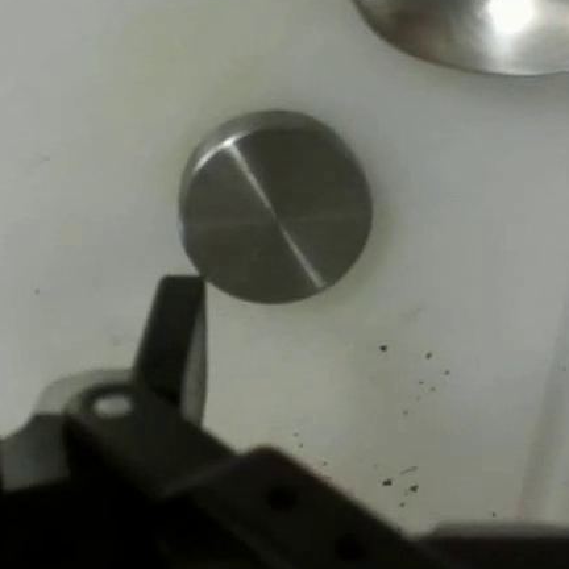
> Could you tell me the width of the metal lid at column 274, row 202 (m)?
0.044m
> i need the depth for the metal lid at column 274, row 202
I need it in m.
0.218m
